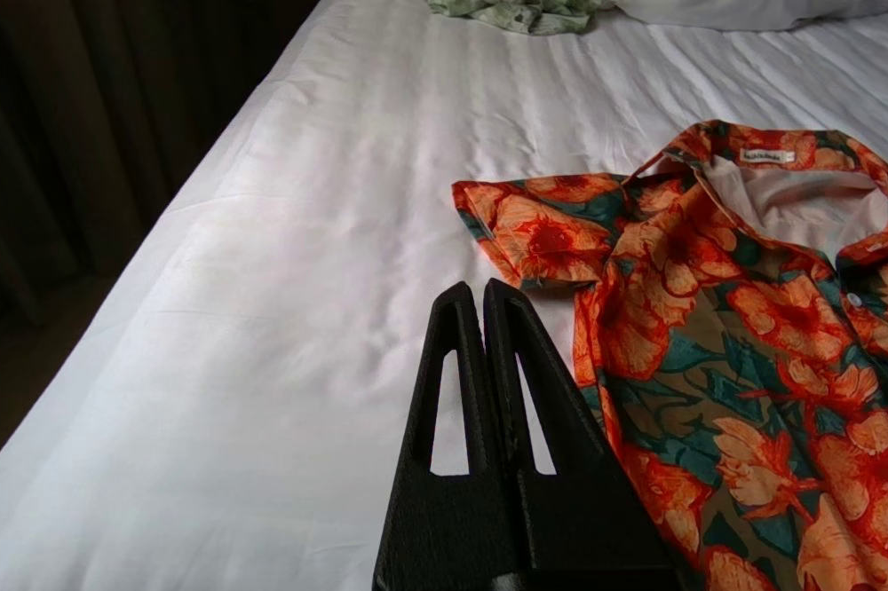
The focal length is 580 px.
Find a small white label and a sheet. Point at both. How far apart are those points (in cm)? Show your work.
Small white label: at (752, 153), depth ≈ 65.0 cm
Sheet: at (176, 507), depth ≈ 26.9 cm
Offset in the image plane ≈ 56.2 cm
Depth offset = 65.0 − 26.9 = 38.1 cm
Distance = √(offset in the image plane² + depth offset²) = √(56.2² + 38.1²) = 67.9 cm
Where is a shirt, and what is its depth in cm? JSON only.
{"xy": [784, 360], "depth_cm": 40.2}
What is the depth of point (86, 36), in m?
1.178
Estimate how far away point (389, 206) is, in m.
0.522
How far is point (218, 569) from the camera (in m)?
0.253
